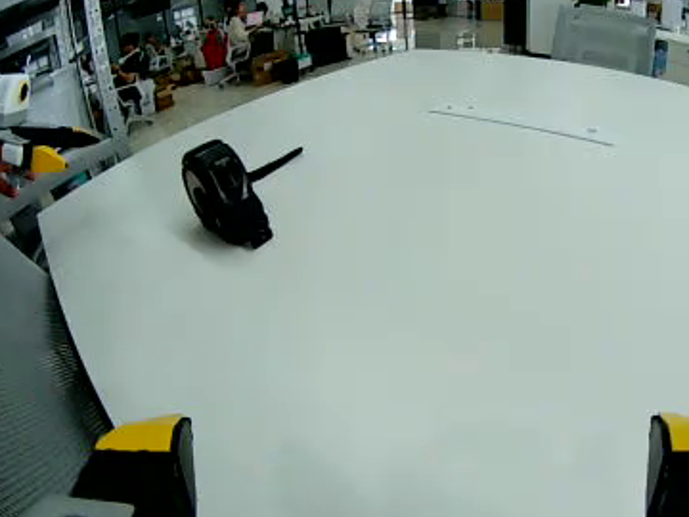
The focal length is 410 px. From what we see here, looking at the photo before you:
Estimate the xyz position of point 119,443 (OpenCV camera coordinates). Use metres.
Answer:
(-0.068, 0.053, 0.096)

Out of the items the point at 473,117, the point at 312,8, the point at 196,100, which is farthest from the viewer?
the point at 312,8

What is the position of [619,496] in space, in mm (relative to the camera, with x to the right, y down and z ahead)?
(121, 118, 134)

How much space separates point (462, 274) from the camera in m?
0.284

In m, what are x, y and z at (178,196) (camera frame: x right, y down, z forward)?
(-0.215, -0.075, 0.487)

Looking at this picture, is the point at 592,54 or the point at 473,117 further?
the point at 592,54

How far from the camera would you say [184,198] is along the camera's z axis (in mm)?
480

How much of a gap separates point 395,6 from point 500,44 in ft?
5.588

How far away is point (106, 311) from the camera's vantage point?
32.2 cm

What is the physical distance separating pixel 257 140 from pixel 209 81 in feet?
15.941

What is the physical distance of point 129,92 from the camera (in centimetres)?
367.3

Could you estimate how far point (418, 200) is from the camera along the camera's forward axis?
1.248 ft

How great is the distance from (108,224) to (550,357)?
51.2cm

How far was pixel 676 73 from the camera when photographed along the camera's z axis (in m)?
1.909

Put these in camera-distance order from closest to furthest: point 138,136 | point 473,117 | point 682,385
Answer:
point 682,385, point 473,117, point 138,136

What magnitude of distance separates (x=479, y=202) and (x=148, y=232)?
35.9 centimetres

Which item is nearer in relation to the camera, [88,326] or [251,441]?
[251,441]

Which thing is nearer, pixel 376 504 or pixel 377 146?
pixel 376 504

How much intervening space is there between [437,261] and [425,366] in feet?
0.326

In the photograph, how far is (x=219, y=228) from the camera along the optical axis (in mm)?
371

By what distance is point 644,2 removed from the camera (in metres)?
3.482

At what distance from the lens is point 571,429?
17.1 cm

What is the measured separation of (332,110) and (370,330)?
0.523 m
